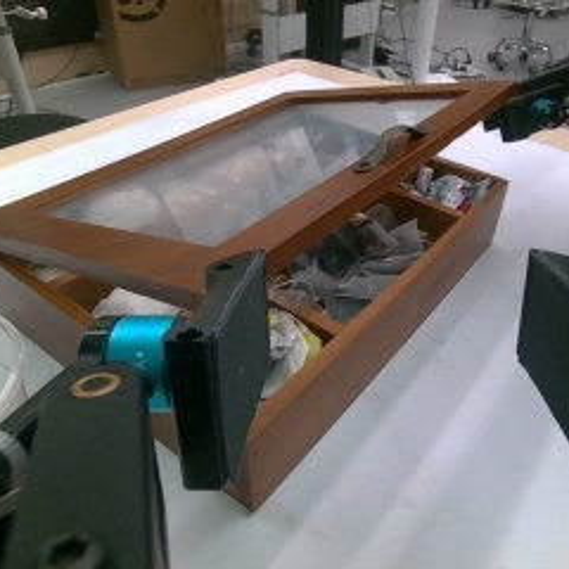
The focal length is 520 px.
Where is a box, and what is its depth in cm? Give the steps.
Pixel: (164, 34)
Edge pixels: (103, 45), (224, 45)
Apparent size = 224 − 103 = 121 px
Real size ≈ 57.0 cm
Distance = focal length × real size / apparent size = 520 × 57.0 / 121 = 245.0 cm
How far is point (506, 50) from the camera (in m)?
3.288
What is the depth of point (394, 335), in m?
0.270
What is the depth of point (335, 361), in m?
0.216
